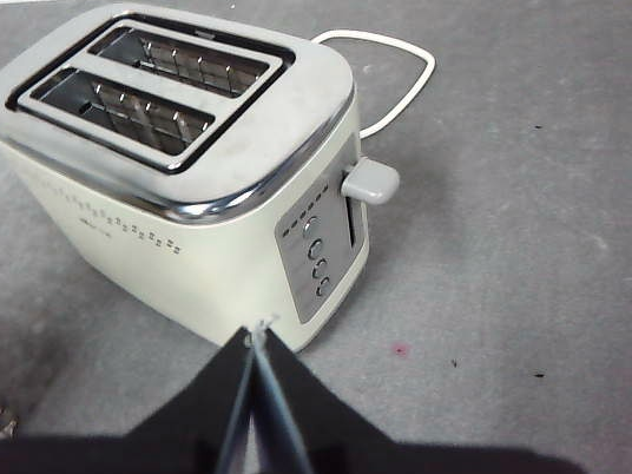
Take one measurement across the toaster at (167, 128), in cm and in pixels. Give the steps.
True span ≈ 28.9 cm
Edge pixels: (38, 42), (364, 260)
Apparent span = sqrt((364 - 38)^2 + (260 - 42)^2) = 392 px
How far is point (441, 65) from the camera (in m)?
0.58
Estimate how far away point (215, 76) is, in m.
0.36
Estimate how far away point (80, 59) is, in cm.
36.7
